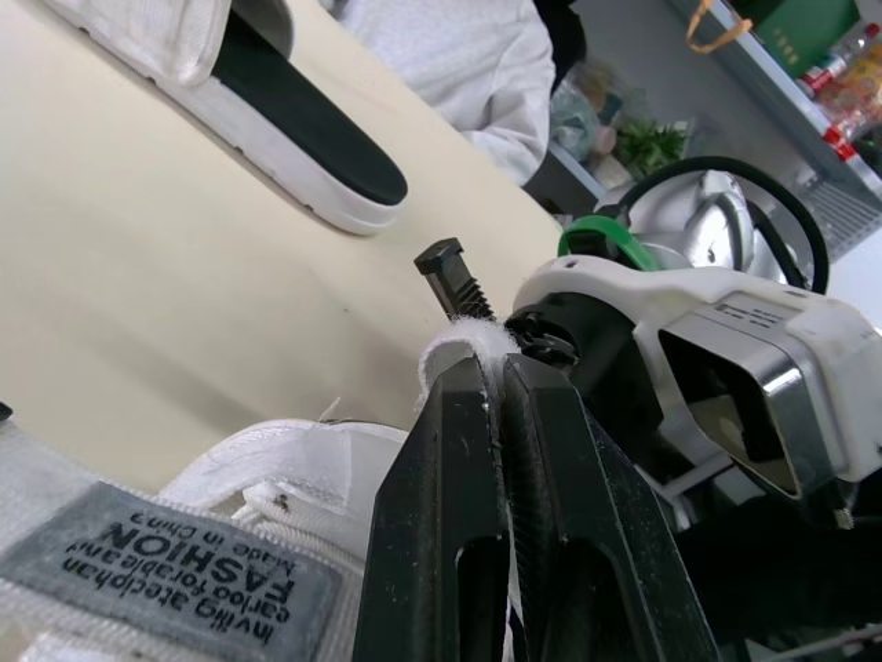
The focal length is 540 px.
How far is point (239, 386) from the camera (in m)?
0.186
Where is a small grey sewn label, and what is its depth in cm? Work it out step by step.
Position in the image: (197, 582)
Edges: (41, 525), (324, 627)
Span in pixels = sqrt((324 - 41)^2 + (627 - 525)^2) = 301 px
Real span: about 5.1 cm
Depth = focal length * real span / span in pixels = 540 * 5.1 / 301 = 9.1 cm
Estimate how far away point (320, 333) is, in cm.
23.8
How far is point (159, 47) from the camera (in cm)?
25.5
